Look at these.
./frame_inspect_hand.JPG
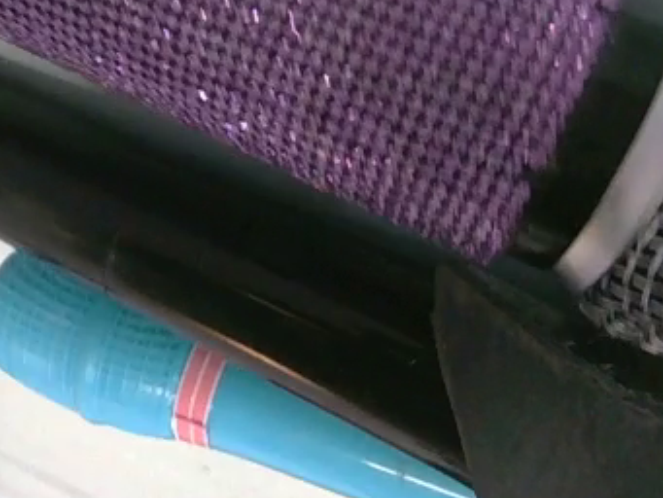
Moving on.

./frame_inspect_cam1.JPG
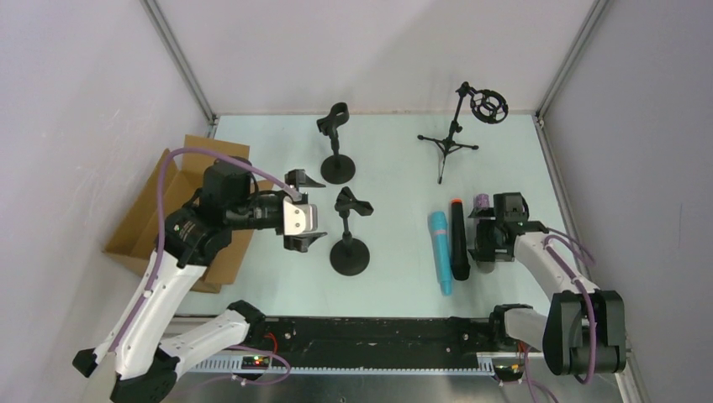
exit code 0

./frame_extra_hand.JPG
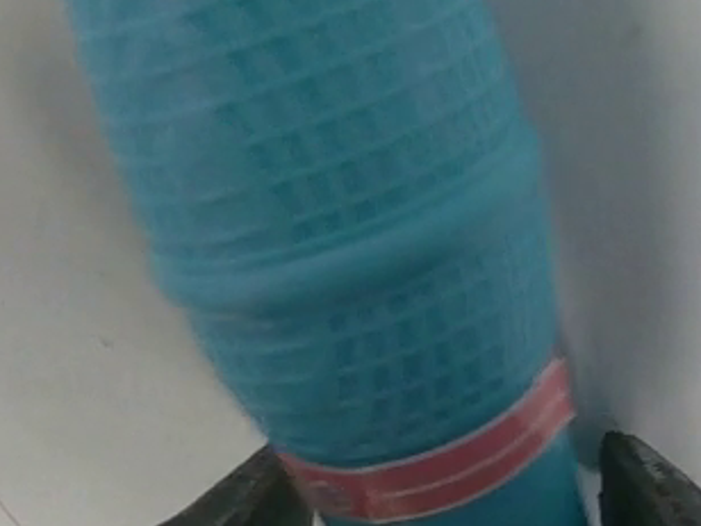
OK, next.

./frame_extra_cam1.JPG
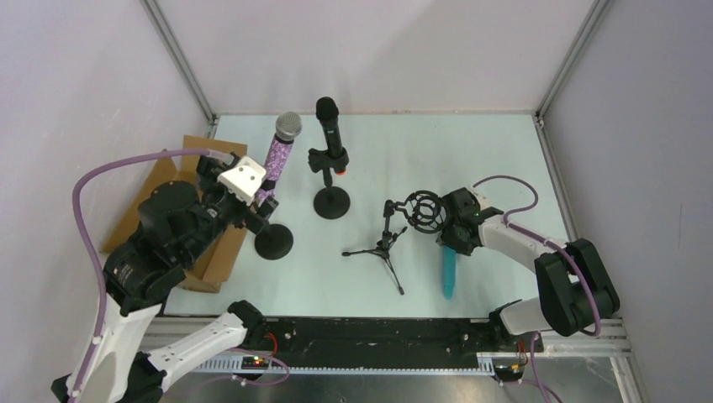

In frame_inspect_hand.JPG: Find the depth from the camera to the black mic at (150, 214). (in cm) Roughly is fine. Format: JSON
{"value_cm": 17}

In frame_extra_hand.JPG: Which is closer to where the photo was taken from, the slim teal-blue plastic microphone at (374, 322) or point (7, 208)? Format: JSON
{"value": "slim teal-blue plastic microphone at (374, 322)"}

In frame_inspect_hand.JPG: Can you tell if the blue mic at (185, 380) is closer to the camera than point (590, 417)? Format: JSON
{"value": false}

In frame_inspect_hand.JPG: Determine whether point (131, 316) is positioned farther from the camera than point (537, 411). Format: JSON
{"value": true}

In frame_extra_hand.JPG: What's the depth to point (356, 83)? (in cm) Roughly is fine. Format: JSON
{"value_cm": 9}

